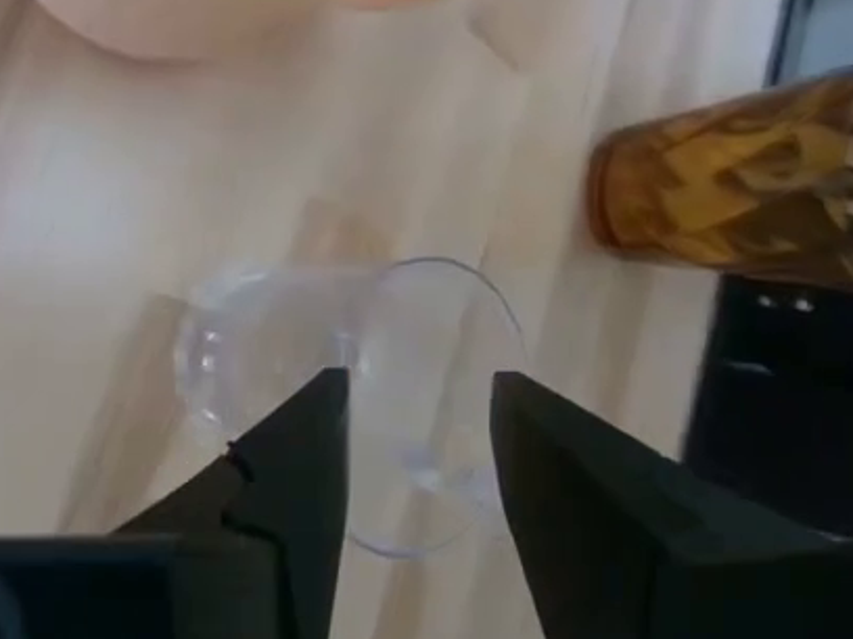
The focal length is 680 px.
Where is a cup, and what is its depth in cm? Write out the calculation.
Location: (770, 186)
Opposite edges: (752, 277), (770, 90)
Size in pixels = √((770 − 752)² + (277 − 90)²) = 188 px
Real size ≈ 7.4 cm
Depth = focal length × real size / size in pixels = 680 × 7.4 / 188 = 26.8 cm
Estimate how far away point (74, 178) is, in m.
0.195
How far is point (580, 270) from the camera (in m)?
0.328
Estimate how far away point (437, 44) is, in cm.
26.7
